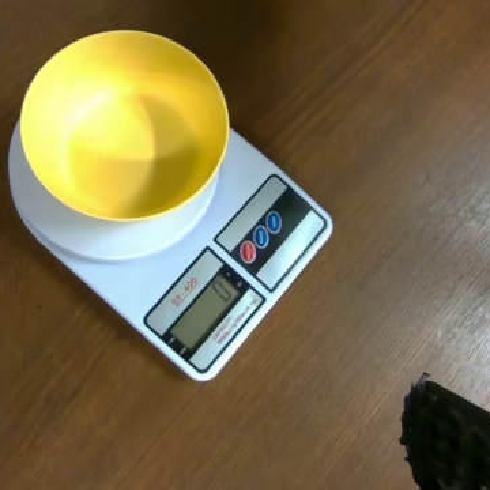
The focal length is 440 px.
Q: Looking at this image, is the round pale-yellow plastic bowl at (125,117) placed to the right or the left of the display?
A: Left.
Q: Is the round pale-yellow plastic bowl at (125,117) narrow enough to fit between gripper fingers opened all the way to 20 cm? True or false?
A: True.
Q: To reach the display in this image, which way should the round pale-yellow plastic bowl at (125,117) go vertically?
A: Down.
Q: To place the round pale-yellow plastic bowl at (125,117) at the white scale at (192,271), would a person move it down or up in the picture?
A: Down.
